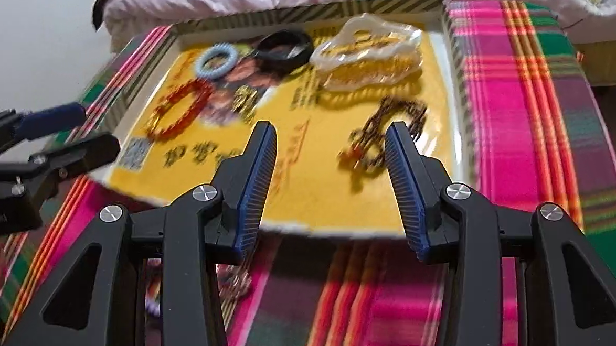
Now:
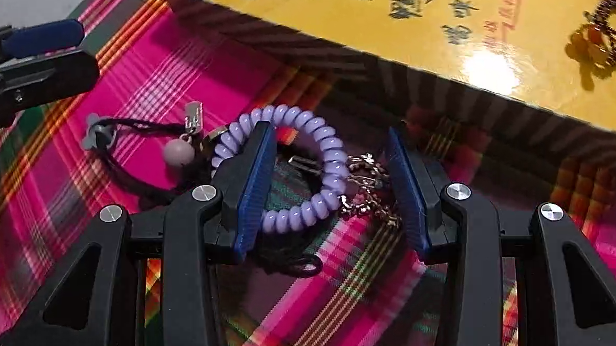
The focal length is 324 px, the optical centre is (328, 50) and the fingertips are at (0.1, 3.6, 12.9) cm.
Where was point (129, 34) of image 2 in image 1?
[73, 201]
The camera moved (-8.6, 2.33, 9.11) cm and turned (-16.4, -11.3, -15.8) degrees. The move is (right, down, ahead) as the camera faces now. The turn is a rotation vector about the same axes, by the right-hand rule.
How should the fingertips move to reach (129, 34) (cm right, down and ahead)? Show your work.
Match in image 1: (73, 201)
Lens distortion: too large to triangulate
Depth by eye ≈ 20.3 cm
Right of the camera ≈ -14.4 cm
Down from the camera ≈ -1.1 cm
Offset = (right, down, depth) − fingertips = (-14.4, -1.1, 20.3) − (0.1, 3.6, 12.9) = (-14.5, -4.7, 7.4) cm
Between the fingers? no
